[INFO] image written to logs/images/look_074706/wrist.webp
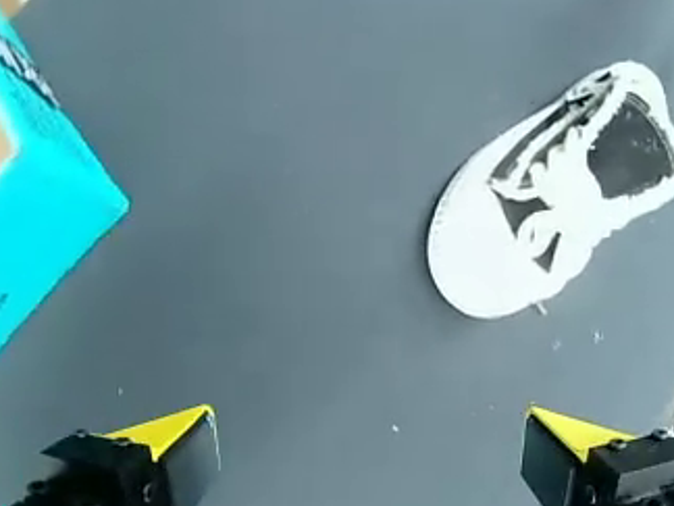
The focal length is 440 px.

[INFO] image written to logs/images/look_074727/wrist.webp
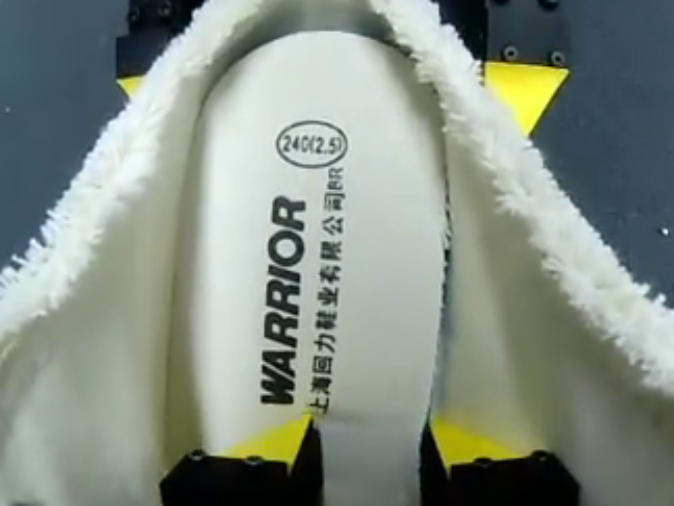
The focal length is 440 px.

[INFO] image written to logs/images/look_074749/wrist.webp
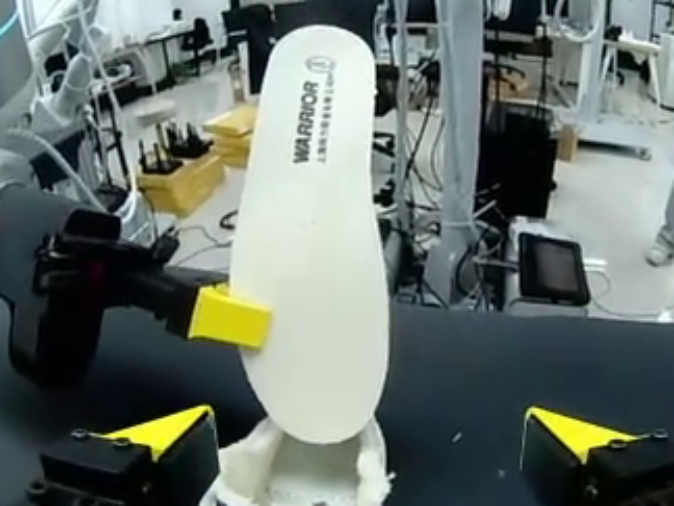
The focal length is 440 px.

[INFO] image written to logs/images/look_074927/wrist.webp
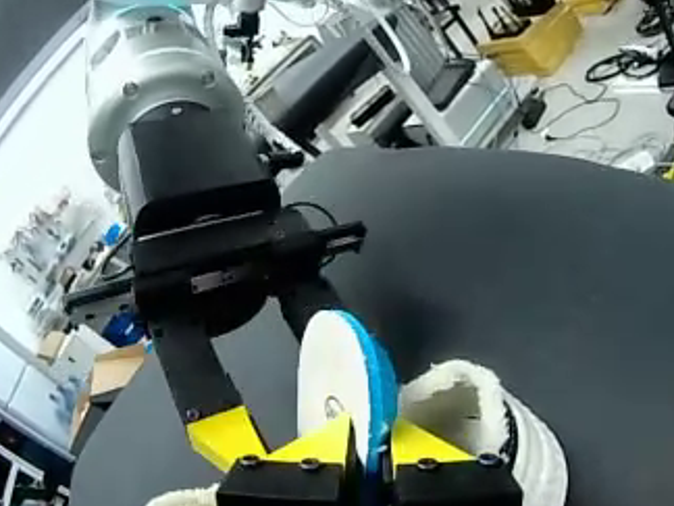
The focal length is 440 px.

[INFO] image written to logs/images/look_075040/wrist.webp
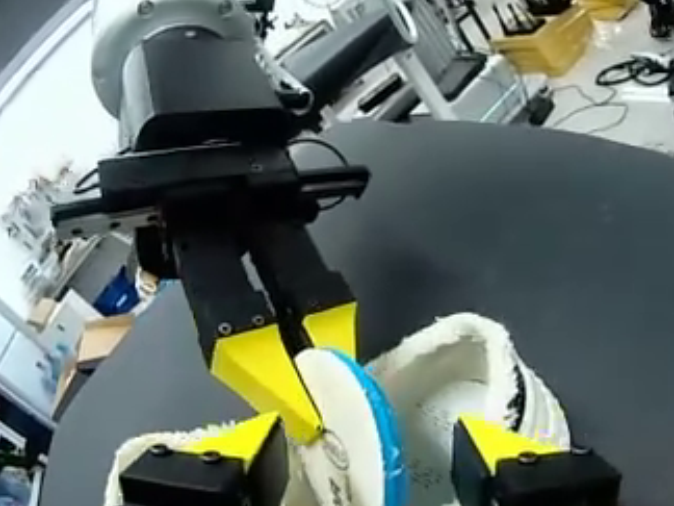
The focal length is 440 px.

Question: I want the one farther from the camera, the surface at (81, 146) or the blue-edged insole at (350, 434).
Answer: the surface at (81, 146)

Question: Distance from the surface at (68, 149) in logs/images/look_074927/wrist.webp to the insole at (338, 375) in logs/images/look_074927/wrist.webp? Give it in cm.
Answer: approx. 475.9 cm

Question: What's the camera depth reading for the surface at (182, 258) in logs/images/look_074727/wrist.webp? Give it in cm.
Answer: approx. 10.0 cm

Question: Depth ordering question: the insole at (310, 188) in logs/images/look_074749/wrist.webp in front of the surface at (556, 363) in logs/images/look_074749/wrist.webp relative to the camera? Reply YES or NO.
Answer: YES

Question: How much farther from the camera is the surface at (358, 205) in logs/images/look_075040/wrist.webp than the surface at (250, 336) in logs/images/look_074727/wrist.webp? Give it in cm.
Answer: 27.2 cm

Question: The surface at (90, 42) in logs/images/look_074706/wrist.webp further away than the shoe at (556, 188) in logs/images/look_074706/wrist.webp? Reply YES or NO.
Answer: YES

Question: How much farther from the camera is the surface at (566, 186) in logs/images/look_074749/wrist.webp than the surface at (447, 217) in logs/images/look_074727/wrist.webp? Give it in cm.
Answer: 217.8 cm

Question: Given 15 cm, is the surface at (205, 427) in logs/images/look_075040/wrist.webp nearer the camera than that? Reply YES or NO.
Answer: NO

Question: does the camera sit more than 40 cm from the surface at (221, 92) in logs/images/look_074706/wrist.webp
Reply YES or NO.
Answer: NO

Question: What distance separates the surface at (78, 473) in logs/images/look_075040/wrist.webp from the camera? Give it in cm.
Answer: approx. 40.2 cm

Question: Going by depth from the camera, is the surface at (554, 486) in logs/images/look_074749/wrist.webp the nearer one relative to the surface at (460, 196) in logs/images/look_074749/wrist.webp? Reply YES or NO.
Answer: YES

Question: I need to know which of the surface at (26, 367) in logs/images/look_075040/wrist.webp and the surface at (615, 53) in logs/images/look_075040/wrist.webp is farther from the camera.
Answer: the surface at (26, 367) in logs/images/look_075040/wrist.webp

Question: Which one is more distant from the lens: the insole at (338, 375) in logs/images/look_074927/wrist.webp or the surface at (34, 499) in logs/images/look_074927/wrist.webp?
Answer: the surface at (34, 499) in logs/images/look_074927/wrist.webp

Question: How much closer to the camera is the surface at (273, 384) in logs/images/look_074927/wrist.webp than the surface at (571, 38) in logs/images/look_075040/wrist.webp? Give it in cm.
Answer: 144.5 cm

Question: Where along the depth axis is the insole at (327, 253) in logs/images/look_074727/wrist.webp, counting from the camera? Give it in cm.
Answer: approx. 10.0 cm

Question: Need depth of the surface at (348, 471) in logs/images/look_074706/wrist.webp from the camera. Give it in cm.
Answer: approx. 28.4 cm

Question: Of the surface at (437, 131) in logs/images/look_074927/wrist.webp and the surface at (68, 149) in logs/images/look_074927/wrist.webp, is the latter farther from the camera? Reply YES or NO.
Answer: YES

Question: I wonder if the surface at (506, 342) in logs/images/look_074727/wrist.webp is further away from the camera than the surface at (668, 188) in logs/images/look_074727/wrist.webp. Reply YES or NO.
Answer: NO

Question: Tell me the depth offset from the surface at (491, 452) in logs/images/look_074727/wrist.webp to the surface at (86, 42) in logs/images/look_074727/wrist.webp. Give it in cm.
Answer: approx. 6.5 cm

